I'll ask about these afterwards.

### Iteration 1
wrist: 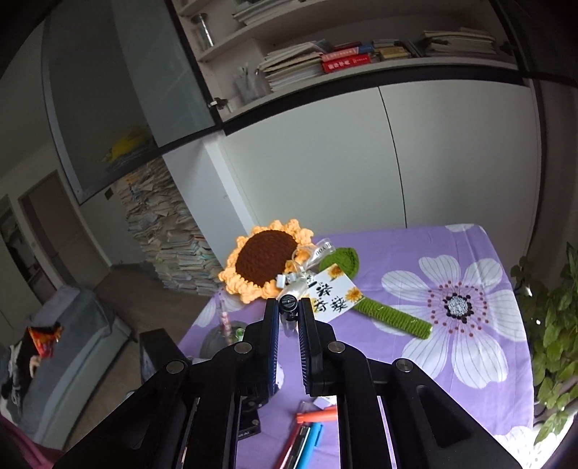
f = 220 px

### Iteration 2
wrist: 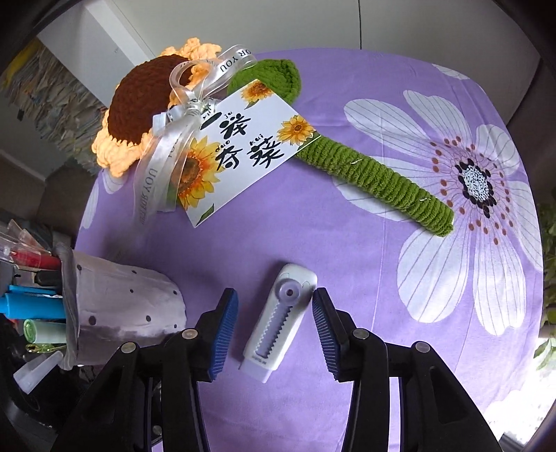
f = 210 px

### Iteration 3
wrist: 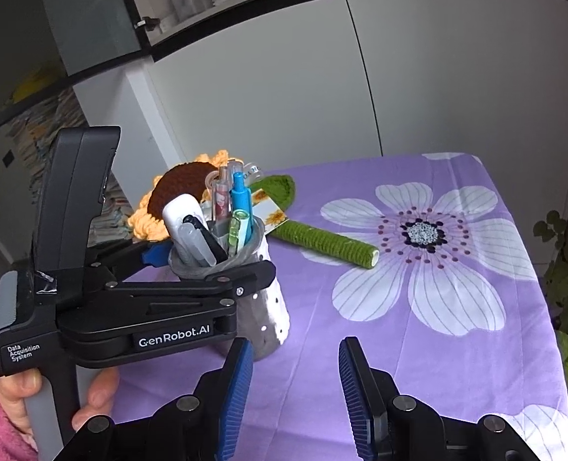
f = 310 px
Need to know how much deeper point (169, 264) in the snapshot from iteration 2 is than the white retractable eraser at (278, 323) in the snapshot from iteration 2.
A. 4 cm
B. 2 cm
A.
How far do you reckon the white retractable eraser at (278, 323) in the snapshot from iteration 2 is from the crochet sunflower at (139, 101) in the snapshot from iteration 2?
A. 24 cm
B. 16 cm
A.
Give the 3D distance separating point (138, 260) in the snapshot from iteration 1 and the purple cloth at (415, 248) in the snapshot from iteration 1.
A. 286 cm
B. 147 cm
A.
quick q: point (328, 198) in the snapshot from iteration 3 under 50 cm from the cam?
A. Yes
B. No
A.
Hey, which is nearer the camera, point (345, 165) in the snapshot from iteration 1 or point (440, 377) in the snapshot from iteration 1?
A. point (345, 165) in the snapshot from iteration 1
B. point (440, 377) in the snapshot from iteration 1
B.
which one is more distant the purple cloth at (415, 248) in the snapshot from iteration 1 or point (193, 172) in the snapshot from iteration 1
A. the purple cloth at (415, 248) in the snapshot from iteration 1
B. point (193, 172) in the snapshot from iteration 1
B.
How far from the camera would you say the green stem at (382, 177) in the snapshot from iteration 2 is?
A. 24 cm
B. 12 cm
B.
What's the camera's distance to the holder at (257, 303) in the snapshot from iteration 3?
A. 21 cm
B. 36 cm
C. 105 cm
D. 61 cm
A.
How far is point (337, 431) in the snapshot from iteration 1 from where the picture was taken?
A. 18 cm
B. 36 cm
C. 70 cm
A.
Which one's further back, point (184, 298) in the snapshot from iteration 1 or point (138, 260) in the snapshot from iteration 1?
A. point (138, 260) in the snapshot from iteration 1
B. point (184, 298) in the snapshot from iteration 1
A.
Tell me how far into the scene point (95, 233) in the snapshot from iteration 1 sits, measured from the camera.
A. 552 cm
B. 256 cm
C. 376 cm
B.
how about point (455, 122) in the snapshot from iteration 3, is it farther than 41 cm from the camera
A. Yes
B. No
A.
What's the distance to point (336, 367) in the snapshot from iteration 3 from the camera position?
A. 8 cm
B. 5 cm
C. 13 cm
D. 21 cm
D.
